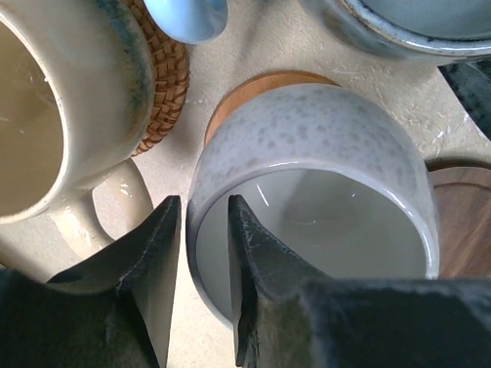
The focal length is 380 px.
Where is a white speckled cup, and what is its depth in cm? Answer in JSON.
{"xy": [343, 188], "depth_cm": 18.7}
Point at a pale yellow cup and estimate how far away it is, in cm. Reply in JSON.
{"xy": [30, 77], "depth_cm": 19.0}
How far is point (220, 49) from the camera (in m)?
0.19
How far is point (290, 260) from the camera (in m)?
0.08
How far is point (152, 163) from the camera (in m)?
0.22
